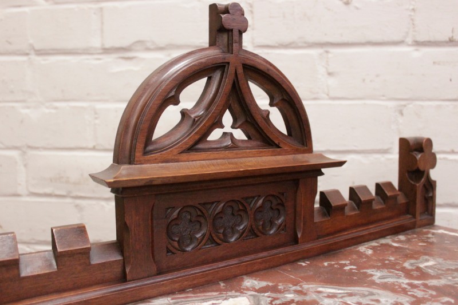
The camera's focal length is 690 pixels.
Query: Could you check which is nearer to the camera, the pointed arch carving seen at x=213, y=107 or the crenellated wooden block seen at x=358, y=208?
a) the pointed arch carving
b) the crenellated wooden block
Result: a
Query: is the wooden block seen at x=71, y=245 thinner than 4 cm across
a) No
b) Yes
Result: a
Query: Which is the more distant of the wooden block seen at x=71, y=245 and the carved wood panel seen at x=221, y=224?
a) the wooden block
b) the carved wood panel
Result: b
